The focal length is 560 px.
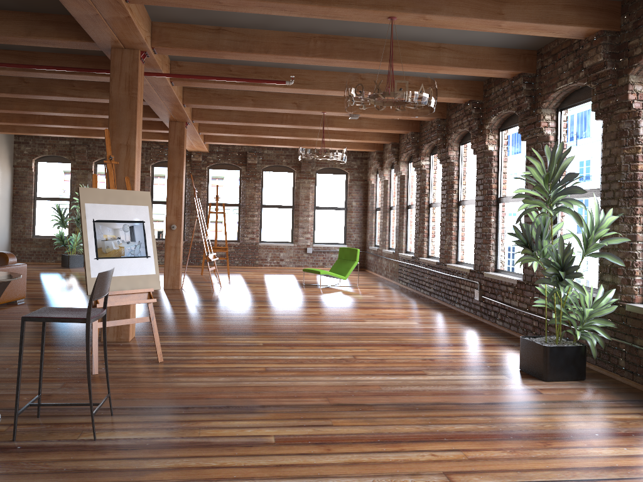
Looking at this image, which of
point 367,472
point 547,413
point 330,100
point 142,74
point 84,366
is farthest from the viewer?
point 330,100

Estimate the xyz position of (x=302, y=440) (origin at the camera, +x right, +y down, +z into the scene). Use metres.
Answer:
(-0.11, 1.36, 3.35)

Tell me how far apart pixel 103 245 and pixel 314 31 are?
3141 millimetres

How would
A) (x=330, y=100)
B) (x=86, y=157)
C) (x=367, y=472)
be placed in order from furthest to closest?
(x=86, y=157)
(x=330, y=100)
(x=367, y=472)

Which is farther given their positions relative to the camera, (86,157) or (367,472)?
(86,157)

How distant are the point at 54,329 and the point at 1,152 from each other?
9166mm

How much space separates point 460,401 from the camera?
4.20m

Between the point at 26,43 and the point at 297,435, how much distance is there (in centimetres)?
503

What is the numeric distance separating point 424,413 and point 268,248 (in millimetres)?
11562

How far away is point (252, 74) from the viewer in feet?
24.5

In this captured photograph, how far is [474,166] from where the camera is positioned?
344 inches

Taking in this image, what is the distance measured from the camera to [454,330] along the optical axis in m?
7.03

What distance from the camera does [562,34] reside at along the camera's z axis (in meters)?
5.14

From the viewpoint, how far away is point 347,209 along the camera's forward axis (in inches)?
615

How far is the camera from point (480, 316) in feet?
25.8

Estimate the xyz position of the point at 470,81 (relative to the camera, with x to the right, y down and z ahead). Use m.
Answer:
(2.11, -1.89, 7.89)

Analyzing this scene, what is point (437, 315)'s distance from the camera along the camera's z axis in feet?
26.6

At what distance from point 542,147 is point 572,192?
191 cm

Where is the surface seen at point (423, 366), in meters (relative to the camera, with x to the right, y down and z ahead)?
(0.96, 1.41, 5.21)

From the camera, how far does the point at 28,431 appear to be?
337 centimetres

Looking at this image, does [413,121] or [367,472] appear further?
[413,121]

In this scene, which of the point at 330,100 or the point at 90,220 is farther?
the point at 330,100

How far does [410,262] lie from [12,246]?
33.7 ft
